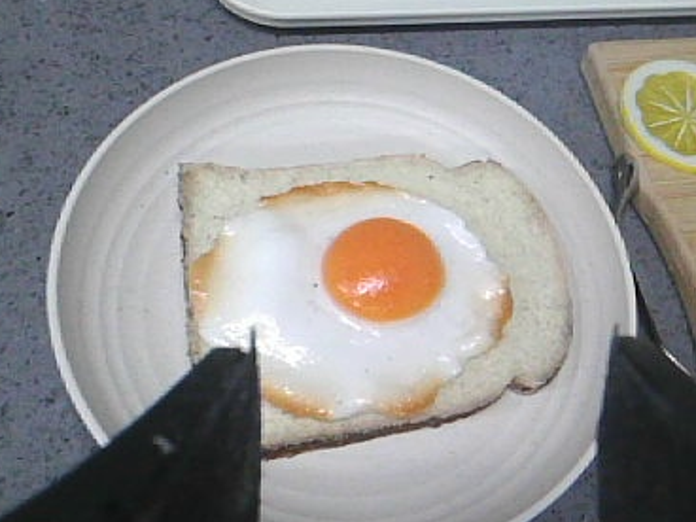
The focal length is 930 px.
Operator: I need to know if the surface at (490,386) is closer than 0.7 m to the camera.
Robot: yes
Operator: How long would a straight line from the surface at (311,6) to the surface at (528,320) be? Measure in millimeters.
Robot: Roughly 179 mm.
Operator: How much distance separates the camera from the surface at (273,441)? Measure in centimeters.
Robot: The camera is 29.5 cm from the surface at (273,441).
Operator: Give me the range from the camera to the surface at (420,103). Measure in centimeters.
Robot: It's roughly 37.4 cm from the lens.
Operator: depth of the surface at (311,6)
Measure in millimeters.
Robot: Its depth is about 411 mm.
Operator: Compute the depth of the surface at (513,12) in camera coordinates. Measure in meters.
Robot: 0.413 m, roughly.
